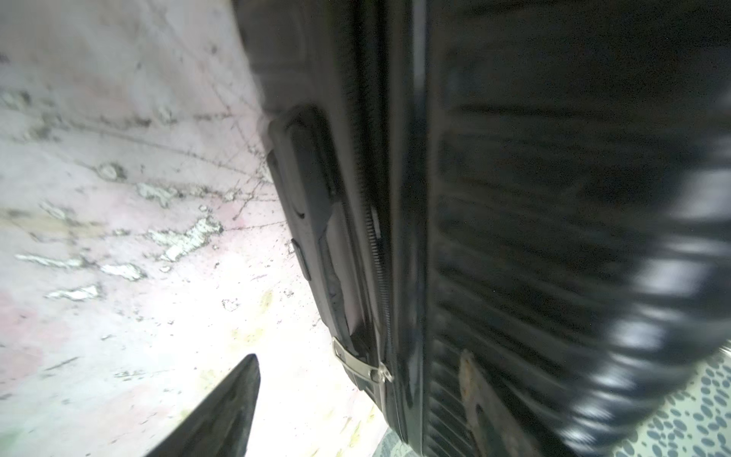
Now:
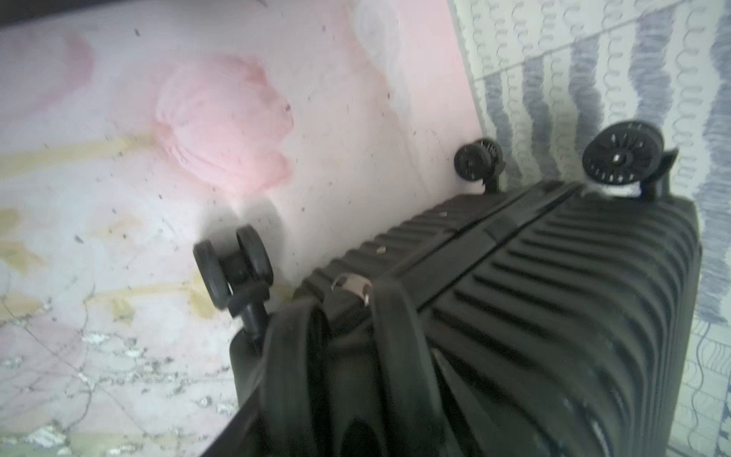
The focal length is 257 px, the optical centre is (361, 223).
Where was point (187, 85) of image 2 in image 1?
out of view
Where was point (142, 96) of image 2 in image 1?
out of view
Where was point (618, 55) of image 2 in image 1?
out of view
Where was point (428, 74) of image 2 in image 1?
out of view
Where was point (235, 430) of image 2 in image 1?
on the gripper
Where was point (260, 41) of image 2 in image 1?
out of view
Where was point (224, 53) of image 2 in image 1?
out of view
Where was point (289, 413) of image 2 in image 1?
moved
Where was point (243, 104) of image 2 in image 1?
out of view
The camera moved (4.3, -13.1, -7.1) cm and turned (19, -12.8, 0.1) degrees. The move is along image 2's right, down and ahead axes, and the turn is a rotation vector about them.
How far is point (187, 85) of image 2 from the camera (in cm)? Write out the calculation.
Same point in image 1: out of view, so can't triangulate
Depth ≈ 19.6 cm
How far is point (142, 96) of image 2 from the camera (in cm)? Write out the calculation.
Same point in image 1: out of view, so can't triangulate
Depth ≈ 18.2 cm
